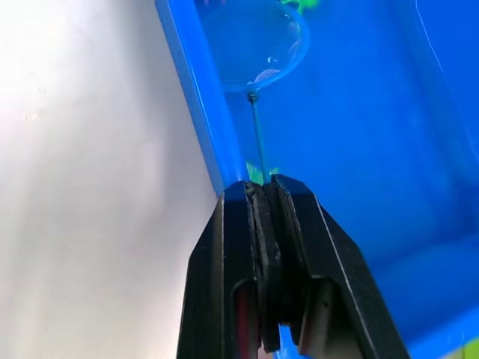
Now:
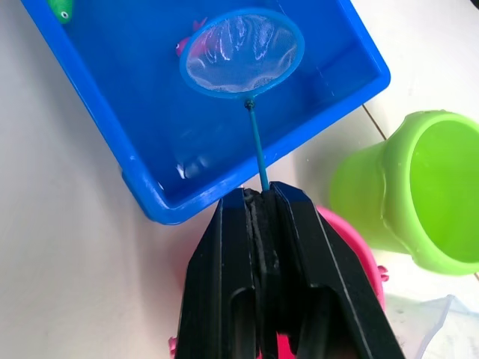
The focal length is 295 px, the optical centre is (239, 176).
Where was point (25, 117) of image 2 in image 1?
[133, 178]
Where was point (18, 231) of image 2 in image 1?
[93, 308]
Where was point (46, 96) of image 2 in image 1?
[159, 157]
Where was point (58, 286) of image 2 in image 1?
out of view
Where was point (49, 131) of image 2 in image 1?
[153, 198]
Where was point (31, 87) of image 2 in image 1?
[148, 145]
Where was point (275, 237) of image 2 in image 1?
on the gripper
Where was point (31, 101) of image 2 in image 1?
[143, 160]
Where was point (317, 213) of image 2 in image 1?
on the gripper
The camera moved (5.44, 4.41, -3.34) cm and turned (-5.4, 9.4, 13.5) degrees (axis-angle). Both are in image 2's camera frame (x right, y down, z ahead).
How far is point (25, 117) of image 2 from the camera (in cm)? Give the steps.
Same point in image 1: (133, 178)
Lens distortion: small
Corrected for the turn = (133, 178) rotated by (5.4, -9.4, -13.5) degrees = (75, 182)
Disparity in y = 182 − 117 = 65 px
Pixels from centre = 182 − 176 = 6 px
Depth = (focal length × move down − pixels from centre × move ahead) ÷ disparity = (295 × 4.41 − 6 × (-3.34)) ÷ 65 = (1300.95 − (-20.04)) ÷ 65 = 1320.99 ÷ 65 = 20.3 cm
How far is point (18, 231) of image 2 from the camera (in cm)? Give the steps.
Same point in image 1: (93, 308)
Lens distortion: small
Corrected for the turn = (93, 308) rotated by (5.4, -9.4, -13.5) degrees = (71, 323)
Disparity in y = 323 − 231 = 92 px
Pixels from centre = 323 − 176 = 147 px
Depth = (focal length × move down − pixels from centre × move ahead) ÷ disparity = (295 × 4.41 − 147 × (-3.34)) ÷ 92 = (1300.95 − (-490.98)) ÷ 92 = 1791.93 ÷ 92 = 19.5 cm
